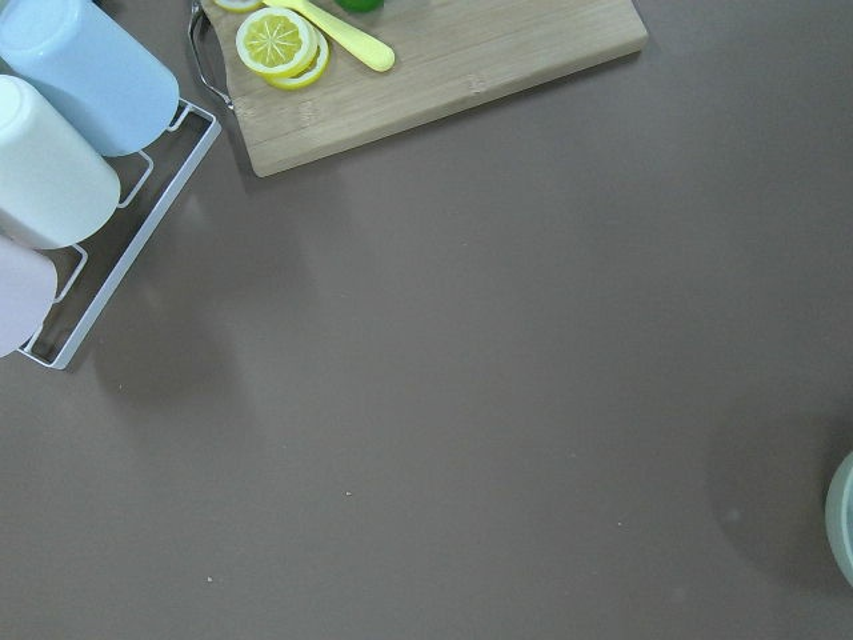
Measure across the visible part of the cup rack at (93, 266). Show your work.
Real span ~ 23.0 cm
Opposite edges: (25, 354), (189, 103)
Apparent span = sqrt((189 - 25)**2 + (354 - 103)**2) = 300 px
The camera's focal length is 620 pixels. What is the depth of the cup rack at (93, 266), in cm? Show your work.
Depth = focal length * real span / apparent span = 620 * 23.0 / 300 = 47.5 cm
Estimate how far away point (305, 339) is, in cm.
46.1
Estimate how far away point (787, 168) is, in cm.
47.6
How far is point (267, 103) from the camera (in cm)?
48.5
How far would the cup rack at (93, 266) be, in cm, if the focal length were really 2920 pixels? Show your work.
Depth = focal length * real span / apparent span = 2920 * 23.0 / 300 = 223.9 cm
